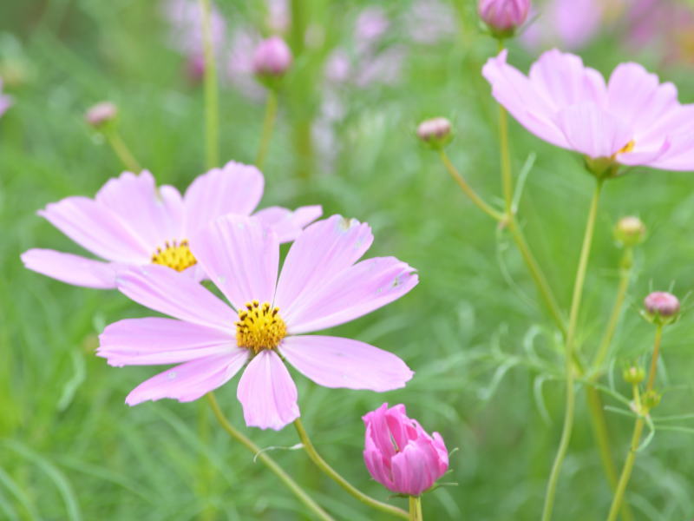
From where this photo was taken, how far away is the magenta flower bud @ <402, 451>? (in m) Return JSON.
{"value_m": 0.307}
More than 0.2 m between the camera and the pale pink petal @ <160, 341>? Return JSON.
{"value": true}
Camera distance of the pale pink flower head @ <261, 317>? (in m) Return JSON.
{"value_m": 0.342}
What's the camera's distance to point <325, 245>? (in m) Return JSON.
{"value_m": 0.333}
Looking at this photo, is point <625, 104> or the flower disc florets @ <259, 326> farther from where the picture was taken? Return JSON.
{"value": "point <625, 104>"}
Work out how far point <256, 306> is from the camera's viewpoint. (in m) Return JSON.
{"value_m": 0.341}
